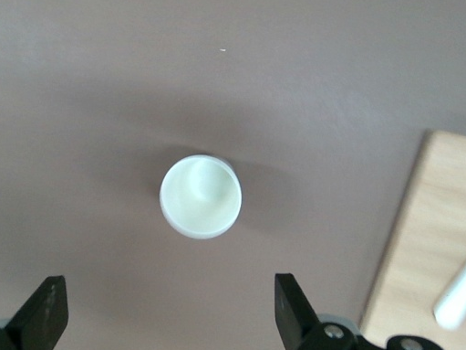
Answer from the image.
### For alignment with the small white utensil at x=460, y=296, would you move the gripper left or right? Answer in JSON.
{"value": "right"}

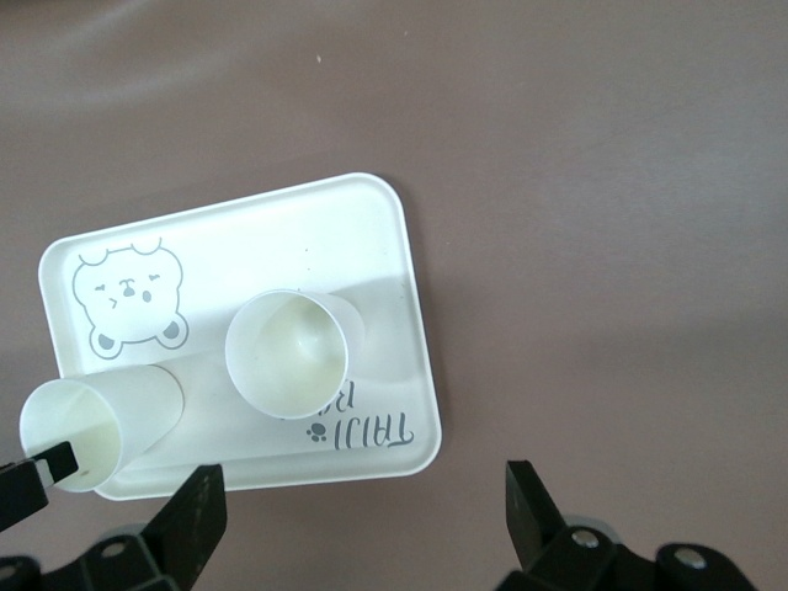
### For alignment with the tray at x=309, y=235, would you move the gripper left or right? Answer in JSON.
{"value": "left"}

